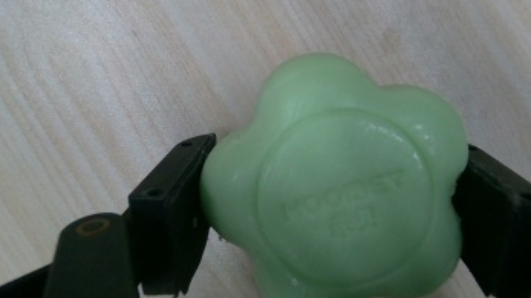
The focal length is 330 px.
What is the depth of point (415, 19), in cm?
10.5
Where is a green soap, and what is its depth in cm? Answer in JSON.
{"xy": [328, 181], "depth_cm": 6.2}
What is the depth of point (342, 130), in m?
0.06
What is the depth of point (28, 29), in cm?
10.3
